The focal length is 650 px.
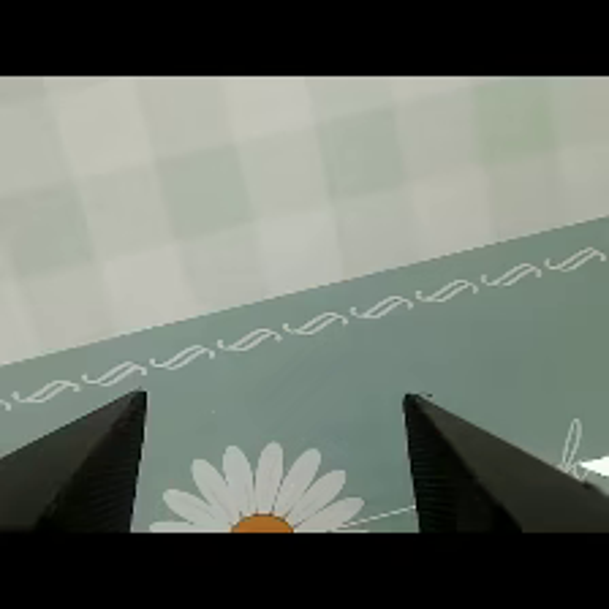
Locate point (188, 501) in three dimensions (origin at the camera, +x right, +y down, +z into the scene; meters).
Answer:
(-0.050, 0.098, 0.344)

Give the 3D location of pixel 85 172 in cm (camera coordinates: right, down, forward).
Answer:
(-9.2, -6.6, 30.5)

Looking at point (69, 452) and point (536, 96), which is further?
point (536, 96)

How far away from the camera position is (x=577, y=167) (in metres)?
0.327

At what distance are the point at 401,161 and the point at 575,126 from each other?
89mm

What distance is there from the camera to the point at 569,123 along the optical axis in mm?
322

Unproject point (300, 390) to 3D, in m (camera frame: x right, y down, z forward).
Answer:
(0.009, 0.039, 0.337)

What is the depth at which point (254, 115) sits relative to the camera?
307 millimetres

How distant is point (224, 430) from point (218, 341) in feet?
0.157

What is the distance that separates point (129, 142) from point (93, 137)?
16mm

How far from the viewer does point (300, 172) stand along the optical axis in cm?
31.4

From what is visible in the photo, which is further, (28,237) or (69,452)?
(28,237)

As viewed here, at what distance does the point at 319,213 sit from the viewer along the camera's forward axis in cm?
31.9

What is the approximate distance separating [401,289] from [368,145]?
73mm

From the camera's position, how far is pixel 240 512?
0.348m

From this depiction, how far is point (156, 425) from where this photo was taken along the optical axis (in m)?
0.333

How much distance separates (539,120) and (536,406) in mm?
149

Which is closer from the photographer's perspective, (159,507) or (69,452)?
(69,452)

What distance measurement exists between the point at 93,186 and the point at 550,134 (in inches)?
8.79

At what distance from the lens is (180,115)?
30.4 cm

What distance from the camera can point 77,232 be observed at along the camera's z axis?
310 mm
